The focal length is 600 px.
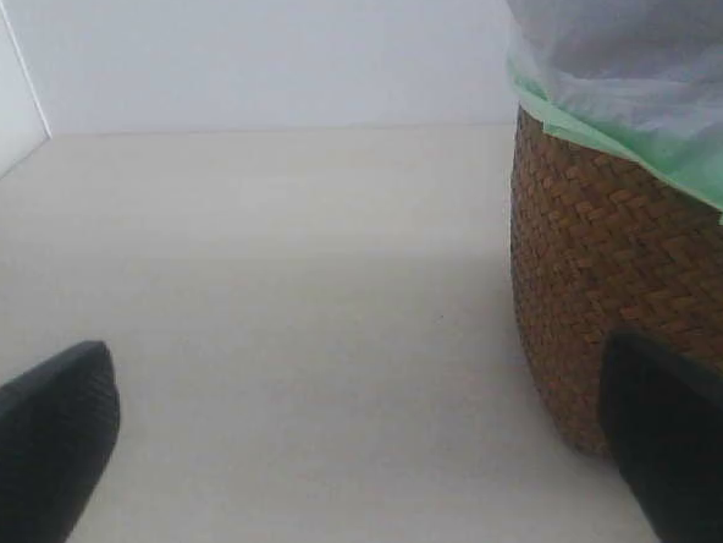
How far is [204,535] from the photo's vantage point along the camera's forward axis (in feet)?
0.965

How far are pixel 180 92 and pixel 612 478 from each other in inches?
22.88

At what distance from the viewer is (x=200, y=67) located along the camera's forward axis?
2.150ft

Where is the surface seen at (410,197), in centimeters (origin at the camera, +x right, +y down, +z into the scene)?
(4.5, -6.8, 54.6)

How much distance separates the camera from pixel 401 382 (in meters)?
0.364

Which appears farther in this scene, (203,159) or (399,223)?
(203,159)

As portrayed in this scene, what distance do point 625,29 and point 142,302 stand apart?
36.1cm

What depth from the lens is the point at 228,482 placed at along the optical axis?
1.038 ft

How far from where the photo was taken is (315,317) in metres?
0.416

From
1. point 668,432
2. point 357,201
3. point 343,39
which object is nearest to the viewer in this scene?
point 668,432

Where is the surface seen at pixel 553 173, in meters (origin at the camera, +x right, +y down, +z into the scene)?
(0.081, -0.042, 0.253)

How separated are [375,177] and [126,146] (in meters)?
0.303

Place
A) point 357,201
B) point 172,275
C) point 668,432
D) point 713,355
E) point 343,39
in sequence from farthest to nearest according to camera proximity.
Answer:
point 343,39, point 357,201, point 172,275, point 713,355, point 668,432

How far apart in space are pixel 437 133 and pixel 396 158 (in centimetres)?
7.8

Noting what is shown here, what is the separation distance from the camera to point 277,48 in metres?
0.635

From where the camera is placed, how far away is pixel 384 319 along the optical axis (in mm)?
410

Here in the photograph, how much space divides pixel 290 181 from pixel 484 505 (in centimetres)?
37.4

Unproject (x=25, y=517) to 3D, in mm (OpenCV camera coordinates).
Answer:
(-51, 37, 94)

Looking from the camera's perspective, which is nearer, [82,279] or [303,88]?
[82,279]

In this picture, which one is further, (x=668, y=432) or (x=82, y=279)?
(x=82, y=279)

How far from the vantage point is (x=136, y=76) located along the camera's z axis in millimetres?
667

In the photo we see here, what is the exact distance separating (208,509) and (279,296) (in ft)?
0.543

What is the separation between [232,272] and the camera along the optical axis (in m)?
0.466
